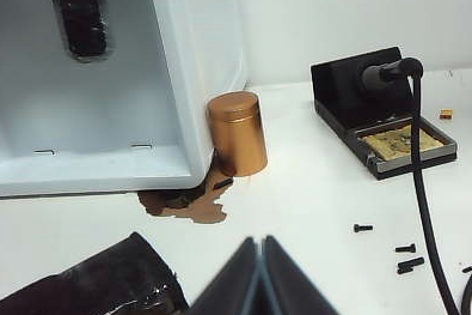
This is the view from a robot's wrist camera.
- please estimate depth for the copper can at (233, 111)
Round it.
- 0.45 metres.
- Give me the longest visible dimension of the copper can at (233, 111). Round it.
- 0.07 metres.
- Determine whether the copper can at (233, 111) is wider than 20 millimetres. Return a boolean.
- True
